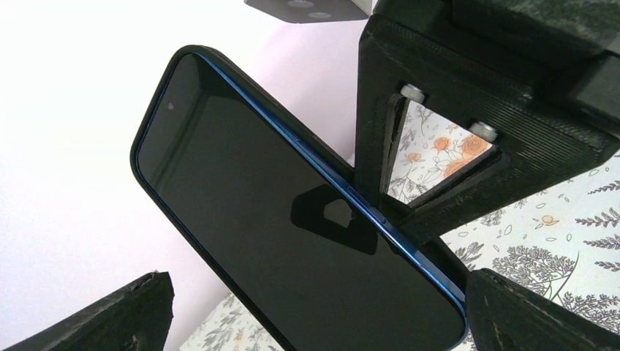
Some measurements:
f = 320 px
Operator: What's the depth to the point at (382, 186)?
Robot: As far as I can tell, the point at (382, 186) is 4.4 in from the camera.
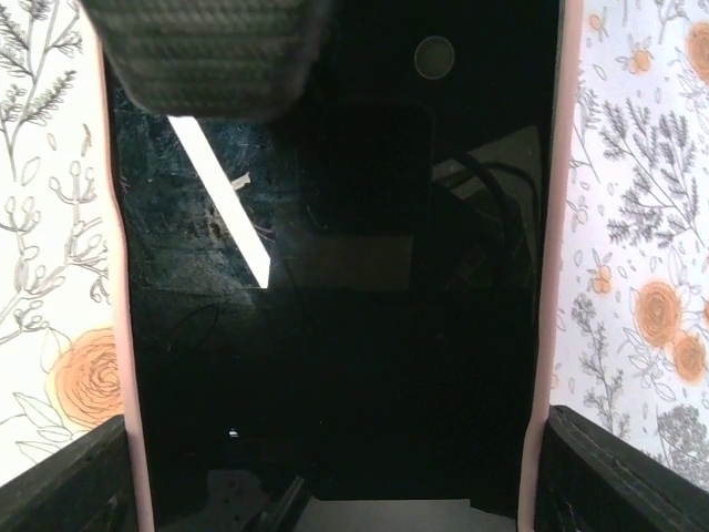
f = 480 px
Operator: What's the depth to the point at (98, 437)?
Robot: As far as I can tell, the point at (98, 437) is 2.9 in from the camera.
